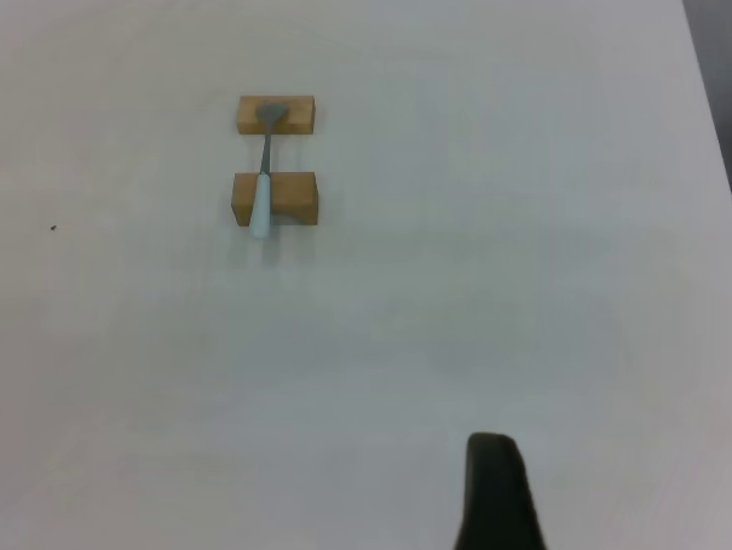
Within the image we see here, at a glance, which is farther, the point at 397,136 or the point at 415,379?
the point at 397,136

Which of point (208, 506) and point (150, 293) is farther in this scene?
point (150, 293)

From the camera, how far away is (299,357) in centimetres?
51.5

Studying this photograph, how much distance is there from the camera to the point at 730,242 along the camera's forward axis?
55.2cm

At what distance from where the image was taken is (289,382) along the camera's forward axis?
506 millimetres

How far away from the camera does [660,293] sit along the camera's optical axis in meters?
0.533

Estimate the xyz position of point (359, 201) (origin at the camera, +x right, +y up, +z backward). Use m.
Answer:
(-0.005, 0.058, -0.579)

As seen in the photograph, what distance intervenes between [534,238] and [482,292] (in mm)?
63

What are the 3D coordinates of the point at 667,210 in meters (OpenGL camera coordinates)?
(0.230, 0.049, -0.568)

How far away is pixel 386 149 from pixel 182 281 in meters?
0.196

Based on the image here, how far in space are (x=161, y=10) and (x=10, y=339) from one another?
0.339 meters

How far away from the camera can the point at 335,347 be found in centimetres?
51.8

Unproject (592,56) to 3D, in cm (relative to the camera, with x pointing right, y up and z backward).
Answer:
(19.7, 19.0, -64.8)

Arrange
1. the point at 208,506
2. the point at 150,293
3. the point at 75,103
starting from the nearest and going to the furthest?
the point at 208,506
the point at 150,293
the point at 75,103

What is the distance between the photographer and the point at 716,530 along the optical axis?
0.453 m

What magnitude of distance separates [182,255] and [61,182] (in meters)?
0.125

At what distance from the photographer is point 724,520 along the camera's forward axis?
1.494 feet

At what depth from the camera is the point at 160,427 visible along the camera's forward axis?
1.618 feet

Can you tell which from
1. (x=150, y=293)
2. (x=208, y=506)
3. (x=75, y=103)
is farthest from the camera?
(x=75, y=103)

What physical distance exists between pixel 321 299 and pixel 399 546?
0.179 m

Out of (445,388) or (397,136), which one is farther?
(397,136)

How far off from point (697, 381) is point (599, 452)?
0.286 feet

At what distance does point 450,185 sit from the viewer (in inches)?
22.99
